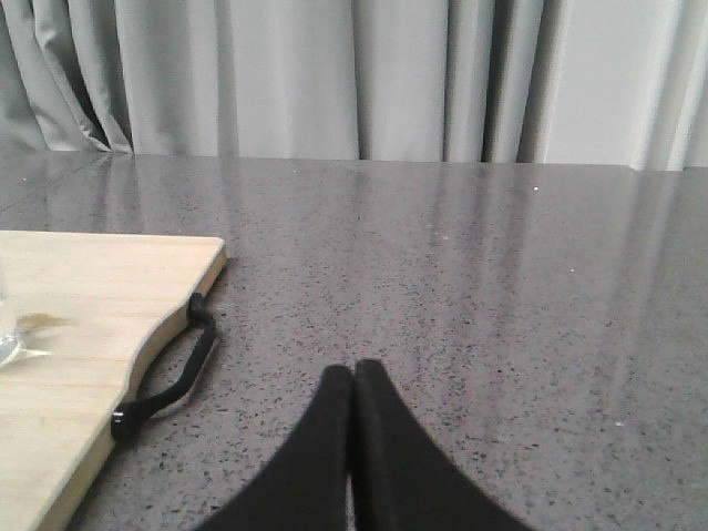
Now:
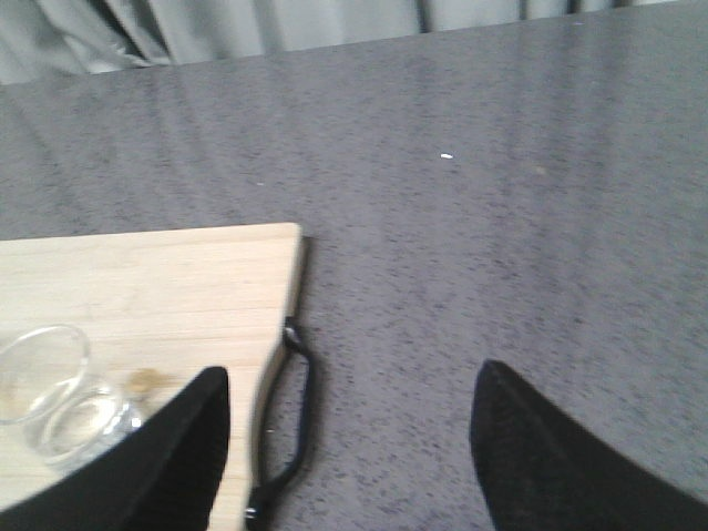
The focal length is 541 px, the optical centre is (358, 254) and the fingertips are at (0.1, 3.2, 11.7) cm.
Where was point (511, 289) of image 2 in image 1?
[410, 301]
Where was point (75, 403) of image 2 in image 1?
out of view
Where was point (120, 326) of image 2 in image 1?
[22, 286]
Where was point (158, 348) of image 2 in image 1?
[57, 301]
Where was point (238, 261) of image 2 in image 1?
[158, 255]
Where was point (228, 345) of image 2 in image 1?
[131, 303]
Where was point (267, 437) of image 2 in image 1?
[153, 380]
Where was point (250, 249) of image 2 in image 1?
[172, 249]
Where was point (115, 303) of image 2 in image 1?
[23, 271]
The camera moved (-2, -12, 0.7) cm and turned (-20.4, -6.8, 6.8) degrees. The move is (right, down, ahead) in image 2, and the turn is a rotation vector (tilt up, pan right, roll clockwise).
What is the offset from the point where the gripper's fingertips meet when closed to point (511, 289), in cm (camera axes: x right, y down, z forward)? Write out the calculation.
In image 1: (410, 301)
Lens distortion: small
Without the rotation = (410, 301) rotated by (20.4, 6.8, -6.8) degrees = (473, 93)
Shift in y = 93 − 289 = -196 px
Pixels from centre = 93 − 254 = -161 px
Depth = (focal length × move down − pixels from centre × move ahead) / shift = (541 × (-12) − (-161) × 0.7) / (-196) = (-6492 − (-112.7)) / (-196) = -6379.3 / (-196) = 32.5 cm
Right of the camera = (x − centre x) × depth / focal length = (511 − 358) × 32.5 / 541 = 9.2 cm
Down from the camera = (y − centre y) × depth / focal length = (289 − 254) × 32.5 / 541 = 2.1 cm
From the fingertips = (right, down, depth) − fingertips = (9.2, 2.1, 32.5) − (0.1, 3.2, 11.7) = (9.1, -1.1, 20.8) cm
Between the fingers? no
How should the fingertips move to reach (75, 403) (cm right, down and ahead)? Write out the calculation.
In image 1: out of view, so can't triangulate
Estimated depth ≈ 27.9 cm
Right of the camera ≈ -14.4 cm
Down from the camera ≈ 7.6 cm
From the fingertips = (right, down, depth) − fingertips = (-14.4, 7.6, 27.9) − (0.1, 3.2, 11.7) = (-14.5, 4.4, 16.2) cm
Between the fingers? no
